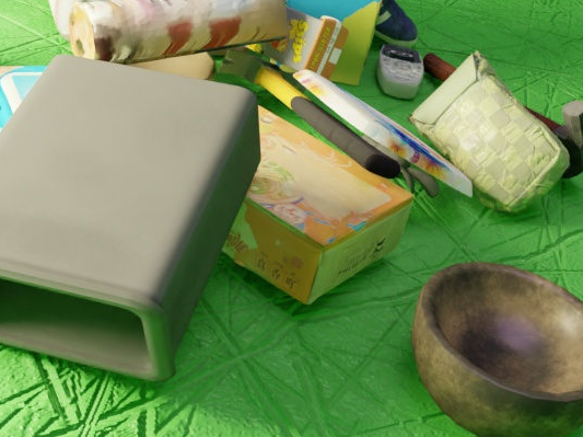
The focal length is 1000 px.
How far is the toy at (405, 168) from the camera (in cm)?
107.8
